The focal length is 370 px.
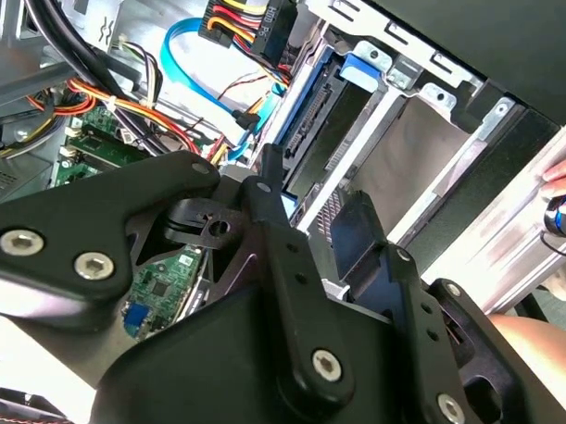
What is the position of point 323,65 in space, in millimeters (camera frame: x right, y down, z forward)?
(19, -68, 168)

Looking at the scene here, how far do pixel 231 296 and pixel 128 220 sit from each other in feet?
0.093

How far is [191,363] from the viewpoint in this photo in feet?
0.201

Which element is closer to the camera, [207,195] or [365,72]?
[207,195]

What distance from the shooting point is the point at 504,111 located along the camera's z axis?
0.153 m

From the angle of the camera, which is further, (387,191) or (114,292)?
(387,191)

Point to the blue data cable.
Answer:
(168,57)

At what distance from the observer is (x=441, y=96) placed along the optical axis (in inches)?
6.29

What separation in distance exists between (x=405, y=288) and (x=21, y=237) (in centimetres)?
8.9

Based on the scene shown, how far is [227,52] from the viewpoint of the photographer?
0.977ft

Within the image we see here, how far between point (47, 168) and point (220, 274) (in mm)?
313

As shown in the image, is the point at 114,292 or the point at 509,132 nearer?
the point at 114,292

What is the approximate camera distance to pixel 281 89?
0.230 metres

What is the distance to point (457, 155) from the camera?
0.166 meters

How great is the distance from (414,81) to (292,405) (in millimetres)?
145

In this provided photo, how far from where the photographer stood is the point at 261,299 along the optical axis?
0.081 m

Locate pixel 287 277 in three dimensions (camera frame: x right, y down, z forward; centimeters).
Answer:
(0.1, 1.4, 8.1)

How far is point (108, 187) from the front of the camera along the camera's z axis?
8.5cm
